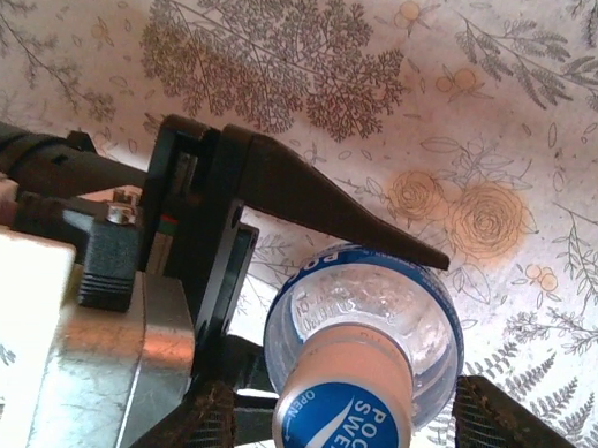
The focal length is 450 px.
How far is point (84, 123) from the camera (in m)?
0.268
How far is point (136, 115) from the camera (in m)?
0.264
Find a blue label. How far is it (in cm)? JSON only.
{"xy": [340, 432], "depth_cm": 9.3}
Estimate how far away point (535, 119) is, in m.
0.237
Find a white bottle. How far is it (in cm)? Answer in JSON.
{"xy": [363, 333], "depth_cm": 11.2}
